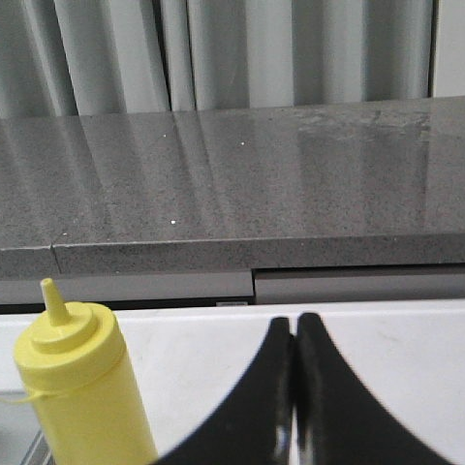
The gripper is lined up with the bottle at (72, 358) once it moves 132 millimetres left and 100 millimetres down.
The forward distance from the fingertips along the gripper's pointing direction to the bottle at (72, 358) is 133 millimetres.
